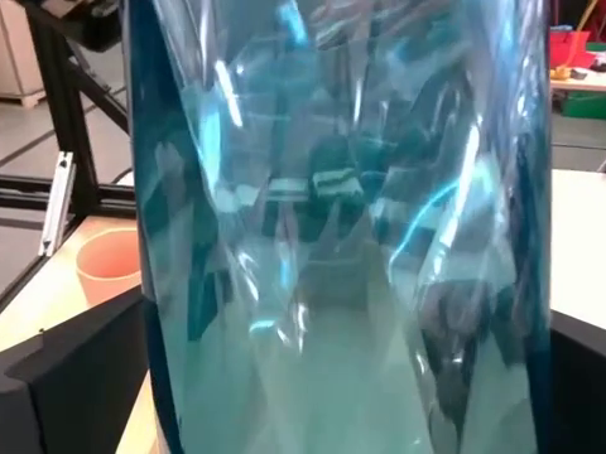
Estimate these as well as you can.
gripper lateral delta to the tan mug (centimeters; count left as positive): +16
forward end effector travel left to the tan mug (centimeters): 25
